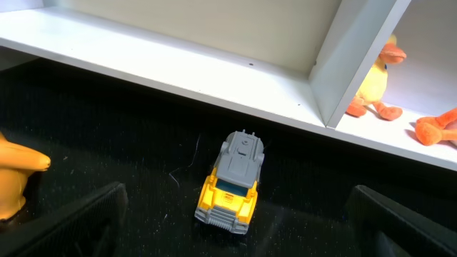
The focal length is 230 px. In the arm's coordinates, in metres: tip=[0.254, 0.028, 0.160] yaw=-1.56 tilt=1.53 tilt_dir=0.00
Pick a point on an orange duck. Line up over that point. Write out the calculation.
Orange duck: pixel (14, 179)
Spot straight below the gripper: below the image
Error right in the image: about -0.171 m
Error up in the image: about 0.076 m
Image right, in the arm's axes = (cos(yaw), sin(yaw)) = (cos(-1.56), sin(-1.56)) = (0.011, -1.000)
Image up, in the arm's axes = (-sin(yaw), cos(yaw)) = (1.000, 0.011)
Move = error right * image right + error up * image up = -0.171 * (0.011, -1.000) + 0.076 * (1.000, 0.011) = (0.074, 0.172) m
Target = tip + move = (0.254, 0.028) + (0.074, 0.172) = (0.328, 0.200) m
Length of the move = sqrt(0.074^2 + 0.172^2) = 0.187 m
Lined up before the move (within 0.02 m)? 0.187 >= 0.02, so no
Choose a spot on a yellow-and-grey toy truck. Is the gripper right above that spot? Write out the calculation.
Yellow-and-grey toy truck: pixel (232, 181)
Spot straight below the gripper: below the image
Error right in the image: about 0.018 m
Error up in the image: about 0.101 m
Image right, in the arm's axes = (cos(yaw), sin(yaw)) = (cos(-1.56), sin(-1.56)) = (0.011, -1.000)
Image up, in the arm's axes = (-sin(yaw), cos(yaw)) = (1.000, 0.011)
Move = error right * image right + error up * image up = 0.018 * (0.011, -1.000) + 0.101 * (1.000, 0.011) = (0.101, -0.017) m
Target = tip + move = (0.254, 0.028) + (0.101, -0.017) = (0.355, 0.011) m
Length of the move = sqrt(0.101^2 + (-0.017)^2) = 0.102 m
Lined up (within 0.02 m)? 0.102 >= 0.02, so no
